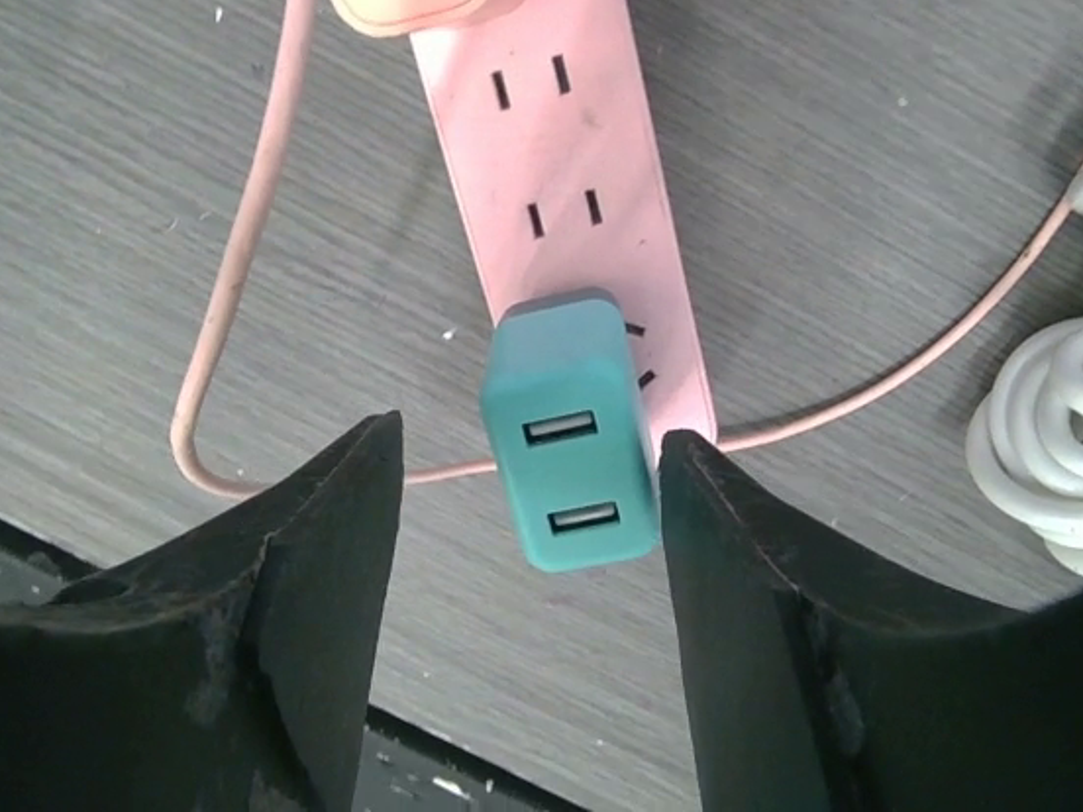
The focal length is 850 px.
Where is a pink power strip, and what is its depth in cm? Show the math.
Pixel: (532, 77)
Edge pixels: (456, 191), (656, 148)
Size in pixels = √((656 - 456)² + (191 - 148)²) = 205 px
Actual size ≈ 4.3 cm
Depth = focal length × actual size / size in pixels = 850 × 4.3 / 205 = 17.8 cm
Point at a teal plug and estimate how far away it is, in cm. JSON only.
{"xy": [562, 389], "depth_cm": 14.7}
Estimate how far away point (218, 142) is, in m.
0.212
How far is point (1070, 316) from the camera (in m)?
0.206
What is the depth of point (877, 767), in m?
0.057
